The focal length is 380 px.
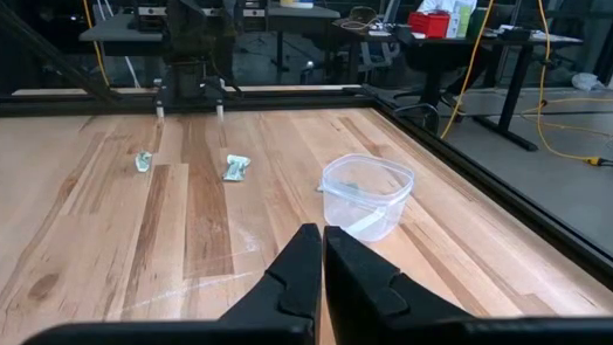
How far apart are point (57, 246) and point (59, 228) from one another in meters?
0.030

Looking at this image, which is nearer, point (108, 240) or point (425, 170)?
point (108, 240)

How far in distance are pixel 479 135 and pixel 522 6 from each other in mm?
1118

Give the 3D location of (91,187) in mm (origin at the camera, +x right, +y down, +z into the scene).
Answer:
(-257, 18, 440)

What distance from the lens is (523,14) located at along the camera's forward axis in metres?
3.154

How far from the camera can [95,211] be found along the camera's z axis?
0.398 m

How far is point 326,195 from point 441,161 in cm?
25.4

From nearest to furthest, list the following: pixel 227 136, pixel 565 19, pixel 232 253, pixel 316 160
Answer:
pixel 232 253 → pixel 316 160 → pixel 227 136 → pixel 565 19

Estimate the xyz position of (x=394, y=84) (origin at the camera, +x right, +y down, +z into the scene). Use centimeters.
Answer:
(69.1, -69.1, 301.8)

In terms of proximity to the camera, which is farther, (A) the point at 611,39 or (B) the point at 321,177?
(A) the point at 611,39

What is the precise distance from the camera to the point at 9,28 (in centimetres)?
57.9

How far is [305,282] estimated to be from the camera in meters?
0.070

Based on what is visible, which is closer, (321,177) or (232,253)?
(232,253)

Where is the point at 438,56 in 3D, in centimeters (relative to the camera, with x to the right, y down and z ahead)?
(87.9, -77.7, 258.0)

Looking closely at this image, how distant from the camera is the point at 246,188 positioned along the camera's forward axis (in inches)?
18.32

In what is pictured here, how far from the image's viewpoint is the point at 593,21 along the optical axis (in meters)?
3.740

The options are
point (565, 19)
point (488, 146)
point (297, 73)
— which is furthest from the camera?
point (565, 19)

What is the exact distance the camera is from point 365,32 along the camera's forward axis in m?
2.285

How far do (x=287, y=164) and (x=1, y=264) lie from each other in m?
0.336

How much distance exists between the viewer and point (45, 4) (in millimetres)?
2853

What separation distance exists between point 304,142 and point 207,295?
34.5 cm

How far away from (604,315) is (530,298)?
0.054m

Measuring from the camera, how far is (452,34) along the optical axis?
2.437 metres
